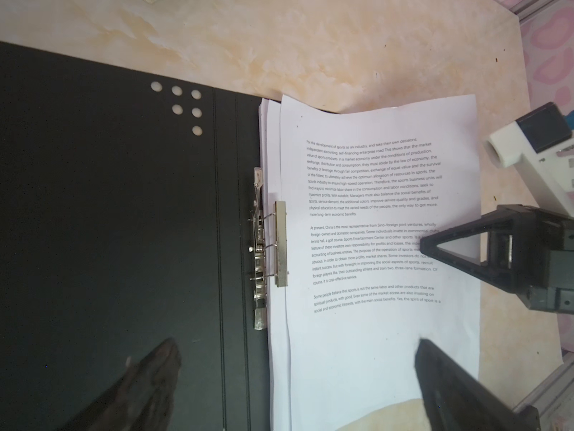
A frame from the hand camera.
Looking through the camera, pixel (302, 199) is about 0.24 m away.
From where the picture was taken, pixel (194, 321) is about 0.20 m away.
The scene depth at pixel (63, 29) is 0.18 m.
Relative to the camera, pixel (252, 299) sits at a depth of 0.22 m.
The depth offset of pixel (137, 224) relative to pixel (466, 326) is -0.07 m.
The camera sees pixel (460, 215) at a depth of 0.24 m.
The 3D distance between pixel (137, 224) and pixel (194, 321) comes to 0.08 m.
